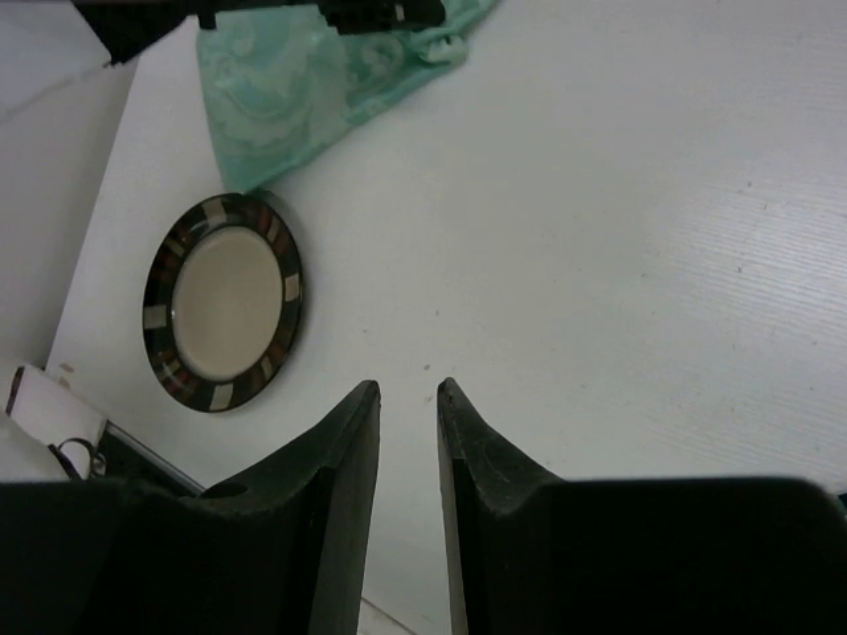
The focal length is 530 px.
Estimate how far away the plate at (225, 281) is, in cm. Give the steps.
Actual span: about 22.3 cm
Edges: (208, 412), (236, 193)
Span in pixels = sqrt((236 - 208)^2 + (412 - 193)^2) = 221 px
Distance = focal length * actual span / span in pixels = 530 * 22.3 / 221 = 53.5 cm
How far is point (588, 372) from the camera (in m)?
0.382
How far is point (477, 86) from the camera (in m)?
0.443
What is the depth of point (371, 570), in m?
0.444
